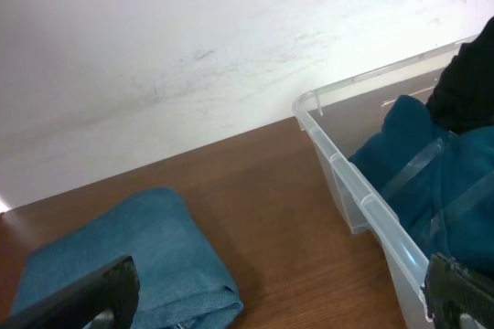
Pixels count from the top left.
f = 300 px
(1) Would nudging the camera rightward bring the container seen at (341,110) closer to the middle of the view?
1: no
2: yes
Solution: 2
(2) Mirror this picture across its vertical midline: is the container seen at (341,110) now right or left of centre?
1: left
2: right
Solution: 1
